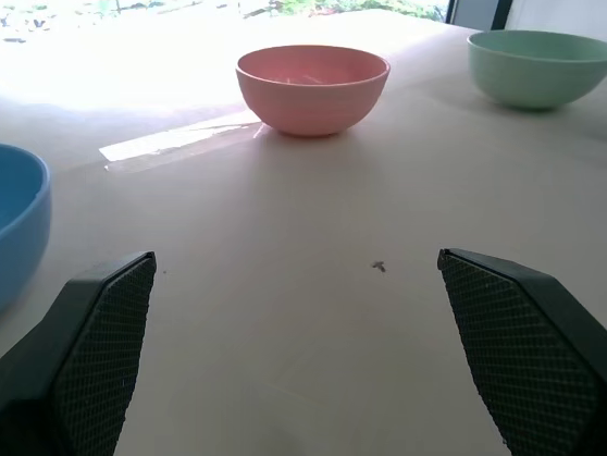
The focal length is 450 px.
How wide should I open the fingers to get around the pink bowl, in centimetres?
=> 11 cm
